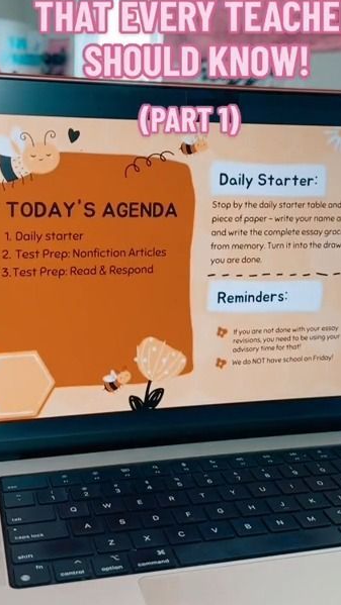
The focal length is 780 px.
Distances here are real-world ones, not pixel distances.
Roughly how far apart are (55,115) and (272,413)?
0.84ft

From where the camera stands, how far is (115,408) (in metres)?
0.53

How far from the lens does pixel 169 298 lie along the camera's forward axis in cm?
54

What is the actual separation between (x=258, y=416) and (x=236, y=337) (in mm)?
58

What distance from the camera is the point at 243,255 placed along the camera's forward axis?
55 cm

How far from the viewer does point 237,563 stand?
16.1 inches

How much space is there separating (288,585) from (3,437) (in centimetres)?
21

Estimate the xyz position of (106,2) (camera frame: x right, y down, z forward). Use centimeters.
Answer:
(-9, -42, 106)

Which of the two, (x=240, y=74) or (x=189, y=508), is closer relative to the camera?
(x=189, y=508)

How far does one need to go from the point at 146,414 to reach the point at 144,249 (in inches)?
4.4

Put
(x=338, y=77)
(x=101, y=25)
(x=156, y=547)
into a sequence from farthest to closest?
(x=338, y=77) → (x=101, y=25) → (x=156, y=547)

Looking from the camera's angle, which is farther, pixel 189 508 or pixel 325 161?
pixel 325 161

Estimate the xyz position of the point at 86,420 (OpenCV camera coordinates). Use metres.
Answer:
(-0.06, 0.08, 0.52)

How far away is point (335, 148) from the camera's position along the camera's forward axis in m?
0.56

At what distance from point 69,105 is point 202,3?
102 centimetres

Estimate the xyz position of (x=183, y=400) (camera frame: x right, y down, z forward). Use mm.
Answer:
(9, 67, 542)

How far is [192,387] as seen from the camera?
1.78 feet

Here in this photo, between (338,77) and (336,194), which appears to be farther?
(338,77)

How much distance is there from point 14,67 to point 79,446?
304 inches

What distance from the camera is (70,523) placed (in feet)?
1.42

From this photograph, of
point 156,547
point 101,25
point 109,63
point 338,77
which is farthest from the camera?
point 338,77

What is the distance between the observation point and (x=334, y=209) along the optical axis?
1.84 feet

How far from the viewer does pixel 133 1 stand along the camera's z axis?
1.39 m
